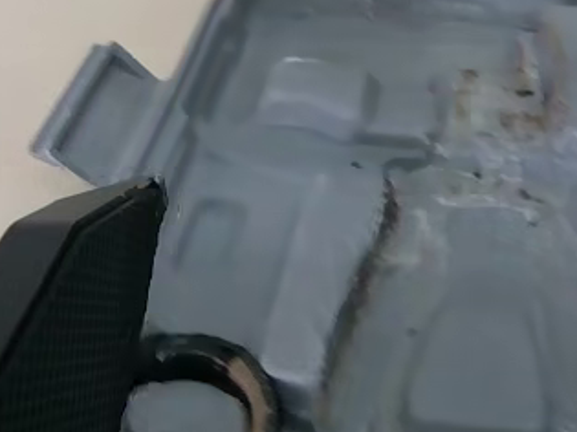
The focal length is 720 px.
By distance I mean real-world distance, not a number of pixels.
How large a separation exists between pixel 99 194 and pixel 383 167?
4.23 inches

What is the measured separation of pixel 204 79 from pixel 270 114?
0.023 metres

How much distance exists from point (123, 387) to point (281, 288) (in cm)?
7.1

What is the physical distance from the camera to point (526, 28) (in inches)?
8.66

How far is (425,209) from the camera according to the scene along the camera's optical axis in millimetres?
182

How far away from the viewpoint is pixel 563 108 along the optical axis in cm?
17.5

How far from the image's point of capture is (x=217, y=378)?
15.0cm

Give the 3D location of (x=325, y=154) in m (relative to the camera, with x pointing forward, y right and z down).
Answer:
(0.193, 0.010, -0.017)

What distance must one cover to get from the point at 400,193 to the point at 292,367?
2.29 inches

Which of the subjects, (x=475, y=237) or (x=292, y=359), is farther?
(x=475, y=237)

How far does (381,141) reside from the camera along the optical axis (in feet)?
0.614

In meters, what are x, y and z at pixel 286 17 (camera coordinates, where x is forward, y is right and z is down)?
(0.243, -0.001, -0.069)

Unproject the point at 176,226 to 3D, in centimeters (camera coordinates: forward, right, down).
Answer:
(18.8, -2.8, 0.2)

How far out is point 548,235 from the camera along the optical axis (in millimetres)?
169

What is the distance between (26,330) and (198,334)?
0.305ft

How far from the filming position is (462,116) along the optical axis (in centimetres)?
19.2

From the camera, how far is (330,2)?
0.238m

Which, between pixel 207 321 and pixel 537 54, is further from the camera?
pixel 537 54

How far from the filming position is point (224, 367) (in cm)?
14.9
